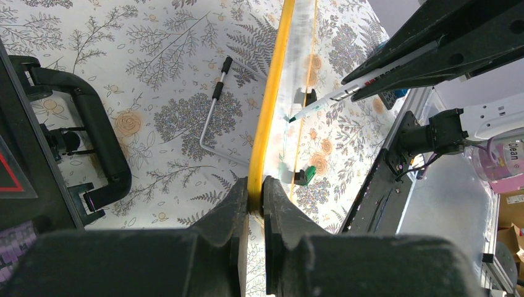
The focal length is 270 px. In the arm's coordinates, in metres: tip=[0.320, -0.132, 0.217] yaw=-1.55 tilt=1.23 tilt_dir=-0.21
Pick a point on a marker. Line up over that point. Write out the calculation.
Marker: pixel (364, 80)
Spot straight below the gripper: (168, 208)
Gap right in the image ≈ 0.091 m
Gap up in the image ≈ 0.089 m
Image right, in the arm's axes = (cos(yaw), sin(yaw)) = (cos(-1.55), sin(-1.55)) = (0.021, -1.000)
Image up, in the arm's axes = (-sin(yaw), cos(yaw)) = (1.000, 0.021)
Move = gap right · image right + gap up · image up = 0.091 · (0.021, -1.000) + 0.089 · (1.000, 0.021) = (0.091, -0.089) m
Goal = tip + move = (0.320, -0.132) + (0.091, -0.089) = (0.411, -0.221) m
Distance to move = √(0.091² + (-0.089)²) = 0.127 m
Lined up already (within 0.02 m)? 0.127 ≥ 0.02, so no
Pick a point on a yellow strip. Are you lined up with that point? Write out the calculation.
Yellow strip: pixel (255, 176)
Spot straight below the gripper: (168, 208)
Gap right in the image ≈ -0.017 m (as if seen from straight overhead; perspective puts the point's pixel right of the landing spot)
Gap up in the image ≈ -0.002 m
Image right, in the arm's axes = (cos(yaw), sin(yaw)) = (cos(-1.55), sin(-1.55)) = (0.021, -1.000)
Image up, in the arm's axes = (-sin(yaw), cos(yaw)) = (1.000, 0.021)
Move = gap right · image right + gap up · image up = -0.017 · (0.021, -1.000) + (-0.002) · (1.000, 0.021) = (-0.002, 0.017) m
Goal = tip + move = (0.320, -0.132) + (-0.002, 0.017) = (0.318, -0.115) m
Distance to move = √((-0.002)² + 0.017²) = 0.017 m
Lined up (within 0.02 m)? 0.017 < 0.02, so yes
